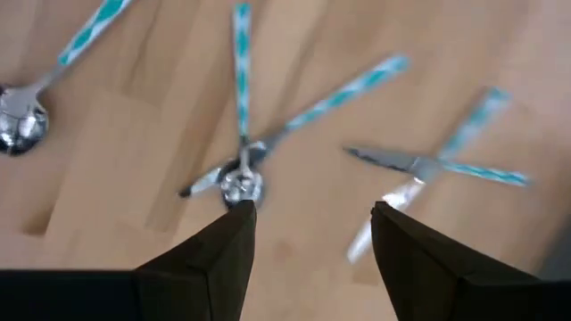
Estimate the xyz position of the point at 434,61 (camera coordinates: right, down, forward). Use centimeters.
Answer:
(14.1, -9.5, 27.3)

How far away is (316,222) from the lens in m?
0.283

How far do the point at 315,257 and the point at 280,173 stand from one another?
0.319 ft

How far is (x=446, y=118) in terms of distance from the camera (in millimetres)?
290

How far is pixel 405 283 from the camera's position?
8.0cm

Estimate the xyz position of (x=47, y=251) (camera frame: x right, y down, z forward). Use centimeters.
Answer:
(-19.5, 7.3, 23.3)

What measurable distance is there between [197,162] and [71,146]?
0.094 m

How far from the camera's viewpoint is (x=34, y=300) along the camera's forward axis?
0.116 ft

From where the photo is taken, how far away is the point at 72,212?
9.08 inches

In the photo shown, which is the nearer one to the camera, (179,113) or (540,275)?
(179,113)

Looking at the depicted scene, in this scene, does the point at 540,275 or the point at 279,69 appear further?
the point at 540,275

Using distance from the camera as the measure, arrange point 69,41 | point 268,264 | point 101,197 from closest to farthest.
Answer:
point 69,41, point 101,197, point 268,264

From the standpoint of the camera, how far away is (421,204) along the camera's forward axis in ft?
1.009

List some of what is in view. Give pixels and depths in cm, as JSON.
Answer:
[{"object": "knife", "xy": [384, 159], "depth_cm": 28.3}]

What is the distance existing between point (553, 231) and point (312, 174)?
0.339 m

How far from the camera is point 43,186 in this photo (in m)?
0.221

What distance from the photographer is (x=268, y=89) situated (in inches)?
9.57

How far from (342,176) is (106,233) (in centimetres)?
21.3
